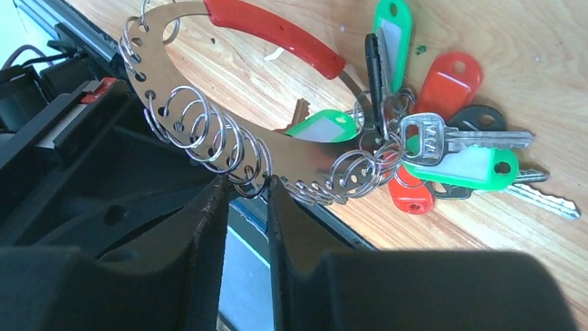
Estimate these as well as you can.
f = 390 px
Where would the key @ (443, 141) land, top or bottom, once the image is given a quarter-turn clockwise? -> bottom
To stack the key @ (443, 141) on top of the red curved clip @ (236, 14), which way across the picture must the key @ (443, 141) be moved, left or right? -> left
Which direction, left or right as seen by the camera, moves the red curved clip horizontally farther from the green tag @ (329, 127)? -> left
